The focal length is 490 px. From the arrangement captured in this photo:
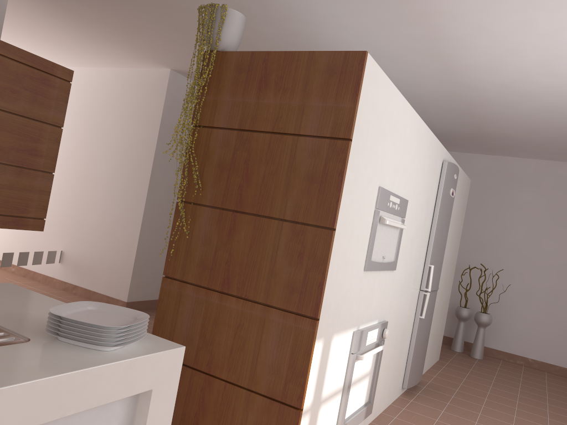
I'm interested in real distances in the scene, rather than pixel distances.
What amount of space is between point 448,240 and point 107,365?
13.6 ft

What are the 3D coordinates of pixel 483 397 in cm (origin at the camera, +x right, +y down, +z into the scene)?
(172, 160, 424)

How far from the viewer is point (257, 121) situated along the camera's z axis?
7.83ft

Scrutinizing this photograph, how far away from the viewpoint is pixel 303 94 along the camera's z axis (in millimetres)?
2283

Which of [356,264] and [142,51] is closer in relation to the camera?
[356,264]

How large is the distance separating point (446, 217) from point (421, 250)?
1.73 ft

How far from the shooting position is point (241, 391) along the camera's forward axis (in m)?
2.28

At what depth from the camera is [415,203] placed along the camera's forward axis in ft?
11.0

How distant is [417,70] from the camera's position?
371cm

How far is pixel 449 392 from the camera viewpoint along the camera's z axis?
4205 mm

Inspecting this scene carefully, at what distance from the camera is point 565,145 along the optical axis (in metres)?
5.13

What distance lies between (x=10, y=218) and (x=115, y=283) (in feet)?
6.00

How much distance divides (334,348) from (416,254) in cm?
147

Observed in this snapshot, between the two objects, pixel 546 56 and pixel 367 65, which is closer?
pixel 367 65

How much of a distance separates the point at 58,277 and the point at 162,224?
1.35 meters

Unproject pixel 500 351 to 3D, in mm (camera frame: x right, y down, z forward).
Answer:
(2662, 1710, 6029)

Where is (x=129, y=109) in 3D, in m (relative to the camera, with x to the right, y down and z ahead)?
(-1.62, -1.09, 5.19)

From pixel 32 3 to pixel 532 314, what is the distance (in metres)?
6.08

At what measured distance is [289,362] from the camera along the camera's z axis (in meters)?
2.18

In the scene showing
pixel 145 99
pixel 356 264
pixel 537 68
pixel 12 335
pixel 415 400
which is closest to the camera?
pixel 12 335

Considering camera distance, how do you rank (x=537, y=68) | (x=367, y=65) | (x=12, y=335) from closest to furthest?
(x=12, y=335), (x=367, y=65), (x=537, y=68)

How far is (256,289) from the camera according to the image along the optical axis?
2298 mm

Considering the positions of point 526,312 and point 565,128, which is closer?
point 565,128
